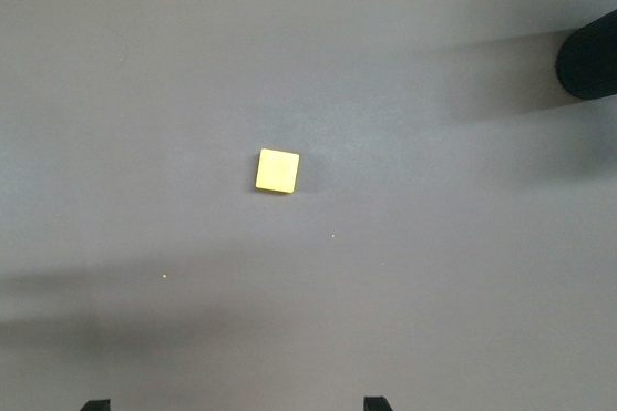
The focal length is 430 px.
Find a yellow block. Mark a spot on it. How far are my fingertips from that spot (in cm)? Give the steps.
Where the fingertips would meet: pixel (238, 405), depth ~ 16.4 cm
Yellow block: pixel (277, 173), depth ~ 54.0 cm
Ahead = object depth - fingertip depth = 54.0 - 16.4 = 37.6 cm
Right of the fingertips ~ 2.5 cm
Down from the fingertips ~ -15.6 cm
Total distance = sqrt(ahead**2 + right**2 + down**2) = sqrt(37.6**2 + 2.5**2 + (-15.6)**2) = 40.8 cm
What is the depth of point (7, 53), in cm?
56.9
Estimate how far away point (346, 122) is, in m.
0.580
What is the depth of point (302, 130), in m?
0.582
